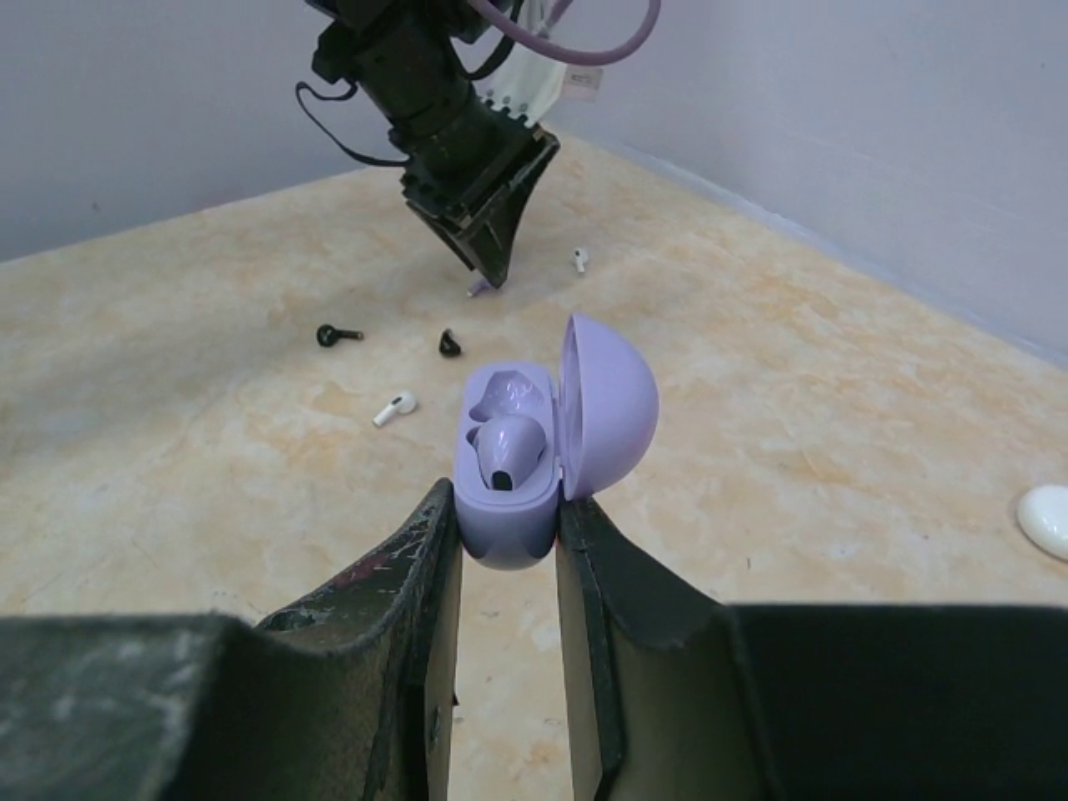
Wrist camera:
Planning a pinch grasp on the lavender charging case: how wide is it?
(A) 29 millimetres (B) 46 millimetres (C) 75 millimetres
B

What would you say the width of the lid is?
18 millimetres.

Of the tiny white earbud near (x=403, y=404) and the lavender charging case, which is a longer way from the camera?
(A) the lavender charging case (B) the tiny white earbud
B

